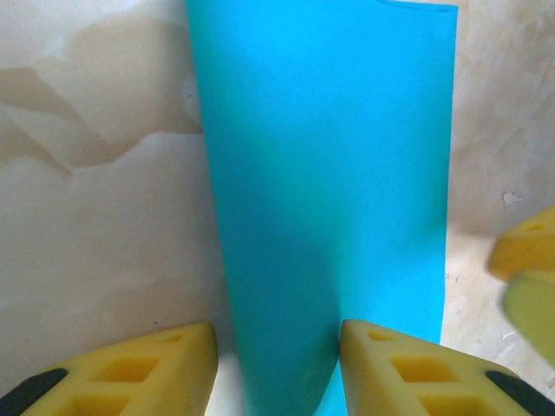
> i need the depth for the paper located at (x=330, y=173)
approximately 9.3 centimetres
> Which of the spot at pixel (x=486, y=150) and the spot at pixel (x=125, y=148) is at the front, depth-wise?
the spot at pixel (x=125, y=148)
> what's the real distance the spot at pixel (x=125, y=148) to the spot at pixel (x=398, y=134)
approximately 7.7 centimetres
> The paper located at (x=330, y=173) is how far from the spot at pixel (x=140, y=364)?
approximately 6.5 centimetres
